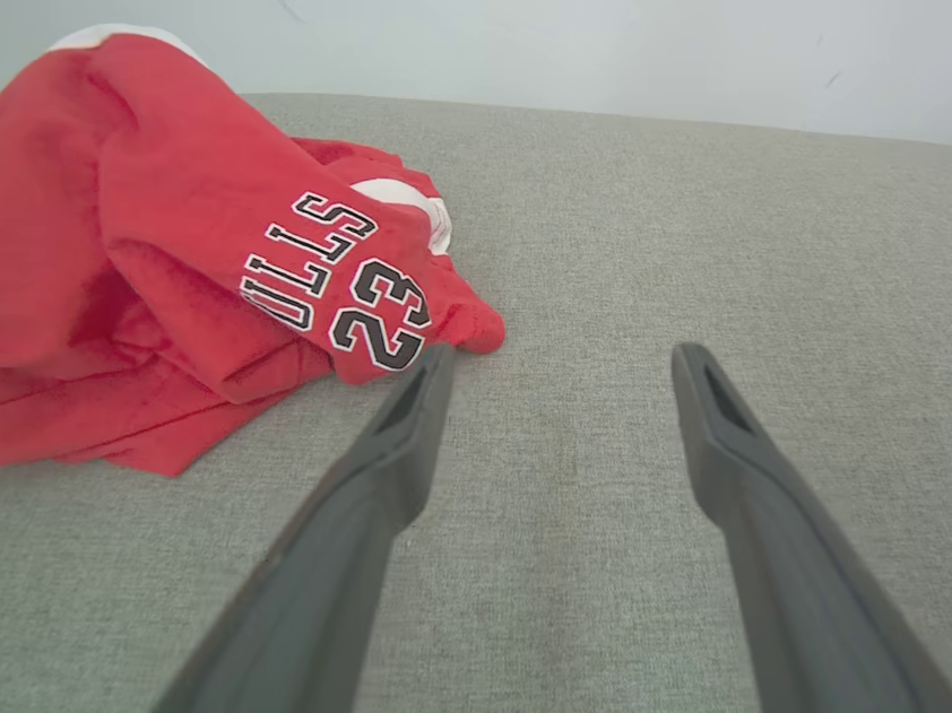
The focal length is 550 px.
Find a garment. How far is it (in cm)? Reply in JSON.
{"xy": [182, 259], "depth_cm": 17.0}
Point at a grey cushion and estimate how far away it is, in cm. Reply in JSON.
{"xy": [916, 287], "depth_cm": 28.7}
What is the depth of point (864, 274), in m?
0.29
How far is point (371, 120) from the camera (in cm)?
39.3
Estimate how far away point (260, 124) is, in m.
0.19
